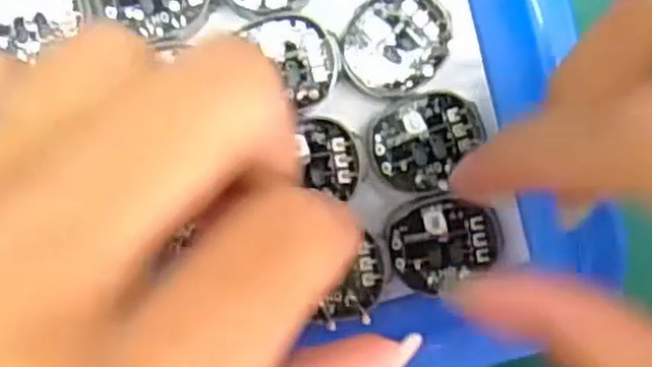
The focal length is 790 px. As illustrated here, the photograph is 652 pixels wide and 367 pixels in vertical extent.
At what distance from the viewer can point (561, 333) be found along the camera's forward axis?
143 millimetres

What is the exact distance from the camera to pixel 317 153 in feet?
0.661

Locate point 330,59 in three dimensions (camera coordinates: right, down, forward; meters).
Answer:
(0.001, -0.032, 0.202)

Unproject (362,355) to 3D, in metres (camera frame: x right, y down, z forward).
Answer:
(0.007, 0.032, 0.146)

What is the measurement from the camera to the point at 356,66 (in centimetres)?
20.3

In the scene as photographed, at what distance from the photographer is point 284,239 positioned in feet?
0.374

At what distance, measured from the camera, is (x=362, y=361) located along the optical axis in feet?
0.478

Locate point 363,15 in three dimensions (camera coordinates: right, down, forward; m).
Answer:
(0.009, -0.043, 0.201)

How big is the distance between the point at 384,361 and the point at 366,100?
8.2cm

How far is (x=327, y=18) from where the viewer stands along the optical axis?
7.83 inches

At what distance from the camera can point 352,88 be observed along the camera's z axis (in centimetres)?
20.8

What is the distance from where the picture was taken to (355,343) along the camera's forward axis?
146mm

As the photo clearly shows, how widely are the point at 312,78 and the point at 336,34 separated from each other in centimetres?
1.3

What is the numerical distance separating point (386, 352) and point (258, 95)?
0.196 ft

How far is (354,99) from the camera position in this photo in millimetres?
208
